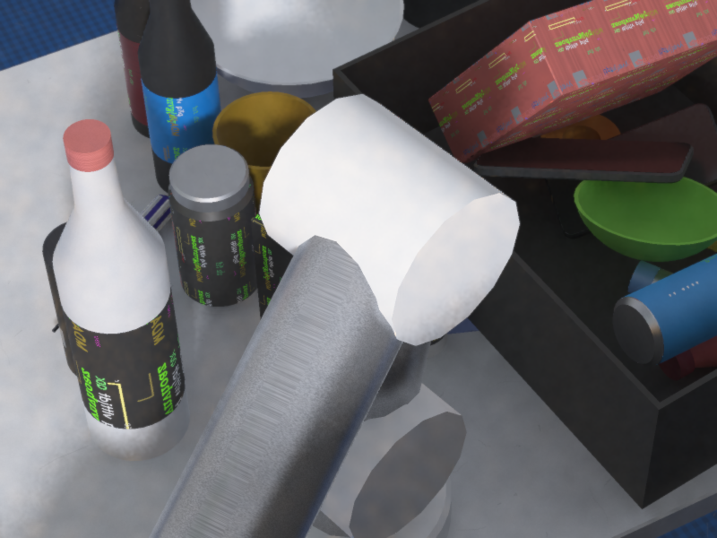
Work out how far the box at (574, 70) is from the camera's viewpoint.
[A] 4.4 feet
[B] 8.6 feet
A
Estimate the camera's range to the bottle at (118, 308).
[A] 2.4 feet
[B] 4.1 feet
B
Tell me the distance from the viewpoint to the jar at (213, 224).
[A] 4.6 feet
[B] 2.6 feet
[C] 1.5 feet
A
